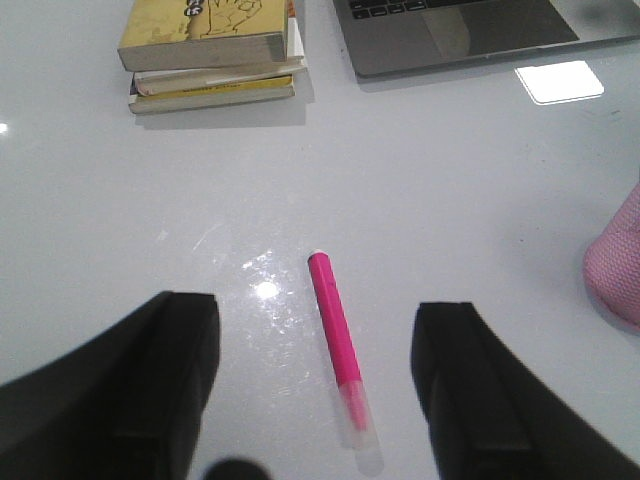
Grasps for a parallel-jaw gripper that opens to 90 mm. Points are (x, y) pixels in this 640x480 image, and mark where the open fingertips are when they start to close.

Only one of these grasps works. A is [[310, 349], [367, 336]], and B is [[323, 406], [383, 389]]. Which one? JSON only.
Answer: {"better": "A", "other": "slips"}

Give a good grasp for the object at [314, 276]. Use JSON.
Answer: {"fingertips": [[307, 332], [362, 319]]}

